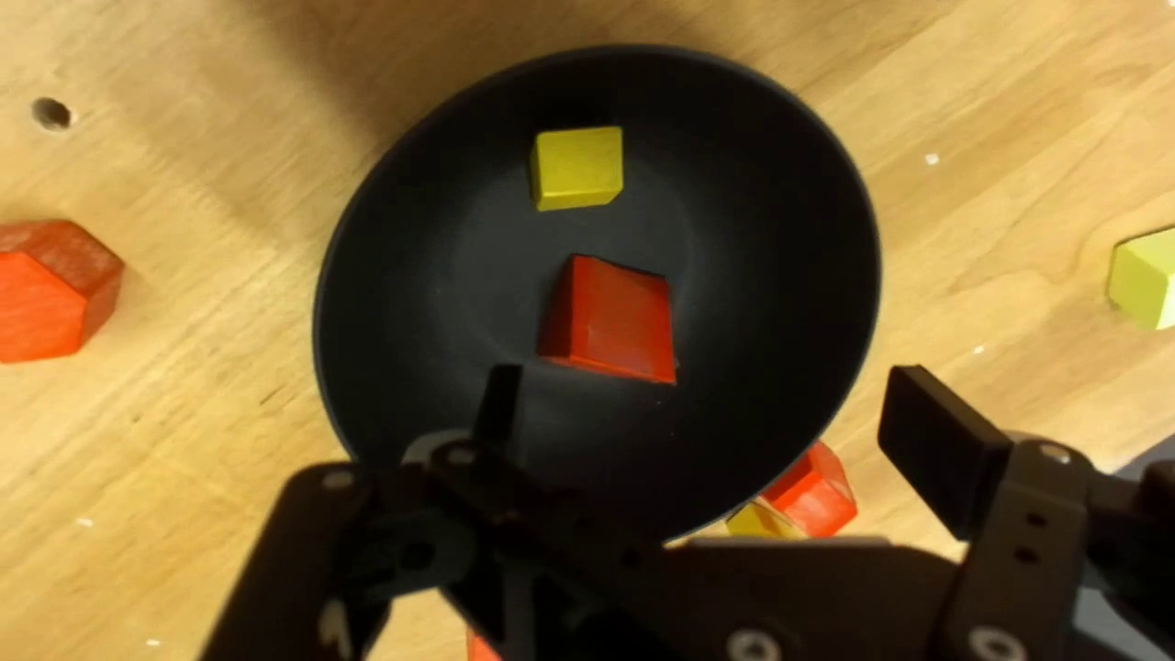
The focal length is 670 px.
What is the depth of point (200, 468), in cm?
26.6
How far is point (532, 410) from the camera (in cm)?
27.3
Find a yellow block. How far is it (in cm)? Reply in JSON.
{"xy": [578, 168], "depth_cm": 21.7}
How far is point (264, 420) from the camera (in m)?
0.262
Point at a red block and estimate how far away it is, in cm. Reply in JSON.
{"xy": [621, 318], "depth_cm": 24.1}
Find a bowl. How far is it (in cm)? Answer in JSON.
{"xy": [780, 202], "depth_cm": 21.9}
